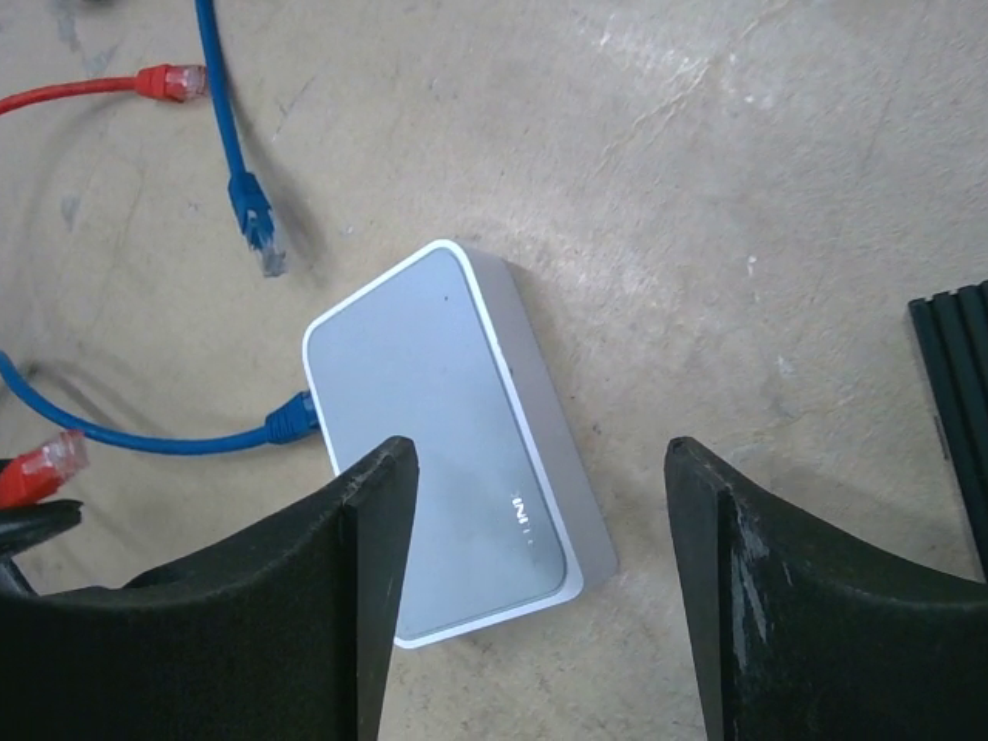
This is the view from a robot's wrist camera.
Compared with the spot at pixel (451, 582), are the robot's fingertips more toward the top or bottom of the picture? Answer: Top.
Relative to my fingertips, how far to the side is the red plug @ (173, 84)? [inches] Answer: Left 5.9 in.
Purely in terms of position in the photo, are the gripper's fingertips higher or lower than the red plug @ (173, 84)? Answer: Lower.
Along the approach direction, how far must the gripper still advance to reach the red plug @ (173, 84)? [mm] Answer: Around 192 mm.
